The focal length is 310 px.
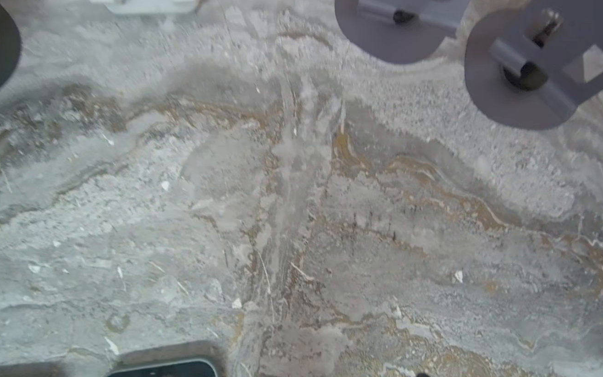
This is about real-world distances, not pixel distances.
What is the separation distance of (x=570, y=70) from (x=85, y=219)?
302 mm

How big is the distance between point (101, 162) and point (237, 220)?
98mm

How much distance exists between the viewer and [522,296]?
197mm

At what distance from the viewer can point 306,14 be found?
0.229 meters

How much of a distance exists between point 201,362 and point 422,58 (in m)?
0.236

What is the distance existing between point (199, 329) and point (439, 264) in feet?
0.516

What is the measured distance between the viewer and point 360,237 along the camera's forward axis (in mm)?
199

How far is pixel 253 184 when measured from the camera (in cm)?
20.3

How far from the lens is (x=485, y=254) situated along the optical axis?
201 mm

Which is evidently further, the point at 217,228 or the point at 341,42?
the point at 341,42

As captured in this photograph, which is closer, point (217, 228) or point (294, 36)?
point (217, 228)

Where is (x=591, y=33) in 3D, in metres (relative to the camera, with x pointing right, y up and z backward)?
(0.143, 0.071, -0.164)

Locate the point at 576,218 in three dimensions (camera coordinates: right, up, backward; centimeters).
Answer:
(18.2, -2.0, -20.9)

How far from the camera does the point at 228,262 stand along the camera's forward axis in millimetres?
192

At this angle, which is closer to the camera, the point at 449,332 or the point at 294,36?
the point at 449,332

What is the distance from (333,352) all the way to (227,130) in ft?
0.497

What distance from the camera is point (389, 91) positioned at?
220mm

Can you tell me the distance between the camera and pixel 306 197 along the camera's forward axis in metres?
0.203

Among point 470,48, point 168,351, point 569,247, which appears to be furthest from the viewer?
point 470,48

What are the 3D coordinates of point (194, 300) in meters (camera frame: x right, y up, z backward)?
(-0.068, -0.067, -0.186)

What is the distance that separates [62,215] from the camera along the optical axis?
193 millimetres

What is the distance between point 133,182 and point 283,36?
13.9 centimetres

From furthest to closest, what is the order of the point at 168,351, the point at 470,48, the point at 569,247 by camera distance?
1. the point at 470,48
2. the point at 569,247
3. the point at 168,351
